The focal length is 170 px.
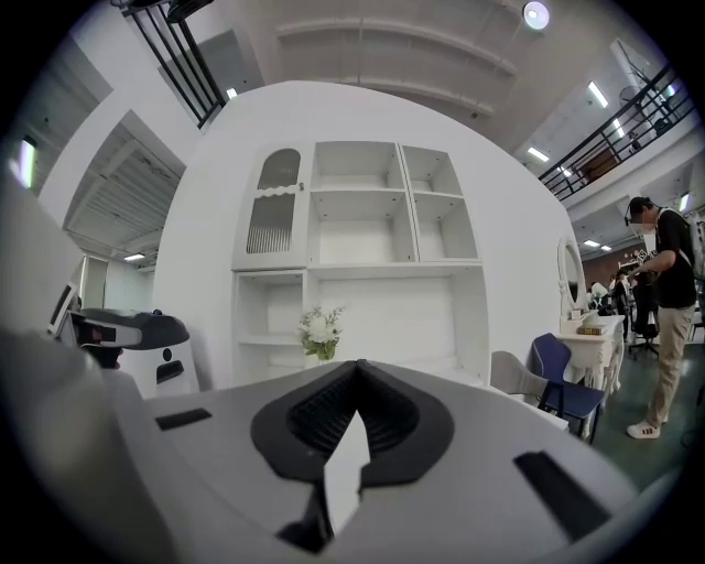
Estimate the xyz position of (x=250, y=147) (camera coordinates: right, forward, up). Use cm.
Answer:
(-79.8, 93.6, 101.9)

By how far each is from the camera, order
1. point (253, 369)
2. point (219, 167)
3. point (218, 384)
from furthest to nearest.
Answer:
point (219, 167)
point (218, 384)
point (253, 369)

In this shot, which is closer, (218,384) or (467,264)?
(467,264)

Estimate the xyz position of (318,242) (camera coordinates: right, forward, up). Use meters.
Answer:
(-0.180, 0.791, 0.186)

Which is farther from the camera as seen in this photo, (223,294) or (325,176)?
(325,176)

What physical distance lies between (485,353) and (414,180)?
1026 millimetres

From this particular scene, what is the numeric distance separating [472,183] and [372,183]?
74.1 centimetres

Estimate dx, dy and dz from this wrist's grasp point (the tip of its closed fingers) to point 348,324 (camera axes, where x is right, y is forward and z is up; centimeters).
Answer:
(-2.7, 67.7, -15.5)

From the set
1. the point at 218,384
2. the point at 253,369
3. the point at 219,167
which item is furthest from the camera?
the point at 219,167

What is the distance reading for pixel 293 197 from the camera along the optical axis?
593mm

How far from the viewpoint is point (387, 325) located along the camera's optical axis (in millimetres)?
790

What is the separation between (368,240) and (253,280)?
22.57 inches

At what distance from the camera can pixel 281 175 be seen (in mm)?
614

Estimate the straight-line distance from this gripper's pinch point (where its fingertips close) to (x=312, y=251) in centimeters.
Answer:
59.9

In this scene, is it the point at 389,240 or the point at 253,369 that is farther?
the point at 389,240

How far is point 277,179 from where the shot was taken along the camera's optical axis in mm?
611

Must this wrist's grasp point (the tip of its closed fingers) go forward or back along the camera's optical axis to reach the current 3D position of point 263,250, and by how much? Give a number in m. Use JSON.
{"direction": "forward", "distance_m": 0.448}

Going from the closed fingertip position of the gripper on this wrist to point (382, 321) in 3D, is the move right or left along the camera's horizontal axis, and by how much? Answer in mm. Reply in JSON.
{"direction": "right", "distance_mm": 138}

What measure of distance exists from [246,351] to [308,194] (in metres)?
0.666

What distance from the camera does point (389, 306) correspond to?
805 millimetres

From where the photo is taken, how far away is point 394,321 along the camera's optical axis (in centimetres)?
79.5

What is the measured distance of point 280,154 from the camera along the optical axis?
0.633m

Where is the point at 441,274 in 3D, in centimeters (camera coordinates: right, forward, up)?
(42.7, 78.2, 3.1)

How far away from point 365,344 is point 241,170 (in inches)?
53.83

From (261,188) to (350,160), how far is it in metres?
0.496

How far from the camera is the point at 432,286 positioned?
0.830 meters

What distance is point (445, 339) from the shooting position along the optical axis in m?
0.788
